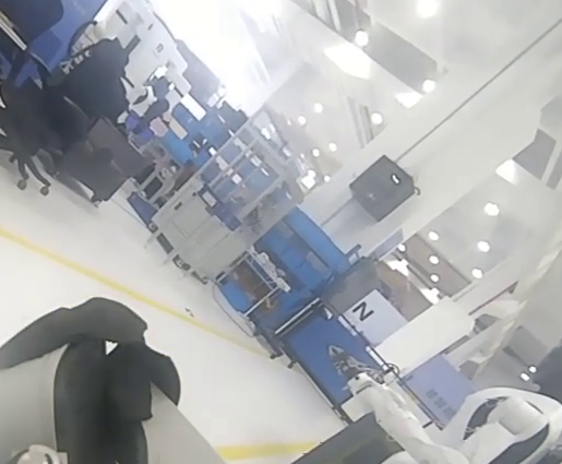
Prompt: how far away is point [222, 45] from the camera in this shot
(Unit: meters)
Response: 9.420

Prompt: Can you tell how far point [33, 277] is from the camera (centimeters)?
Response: 238.9

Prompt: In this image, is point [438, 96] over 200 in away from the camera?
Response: Yes.

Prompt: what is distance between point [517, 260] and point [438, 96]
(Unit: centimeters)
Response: 357.8

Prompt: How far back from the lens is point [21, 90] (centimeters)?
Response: 361.6

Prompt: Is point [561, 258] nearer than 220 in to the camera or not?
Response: No.

